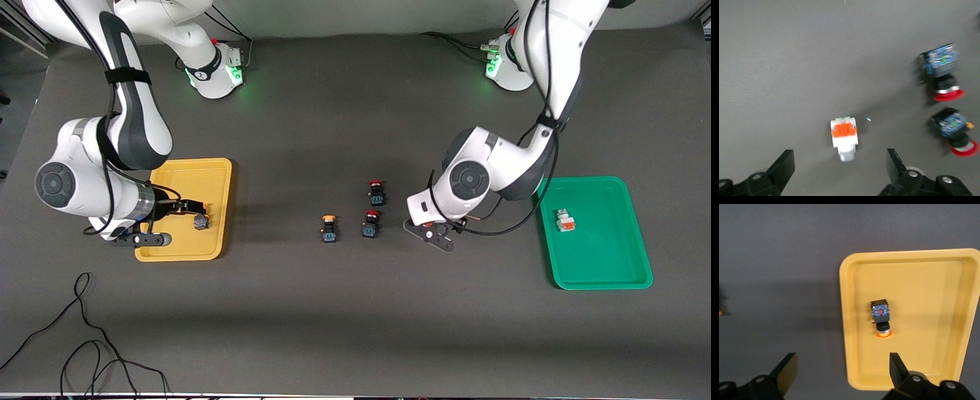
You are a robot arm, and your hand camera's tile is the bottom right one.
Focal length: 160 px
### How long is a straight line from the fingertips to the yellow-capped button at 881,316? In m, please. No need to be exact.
Around 0.17 m, I'd say.

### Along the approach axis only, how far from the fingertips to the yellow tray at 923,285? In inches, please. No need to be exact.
It's 7 in.

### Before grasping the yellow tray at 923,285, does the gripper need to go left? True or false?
False

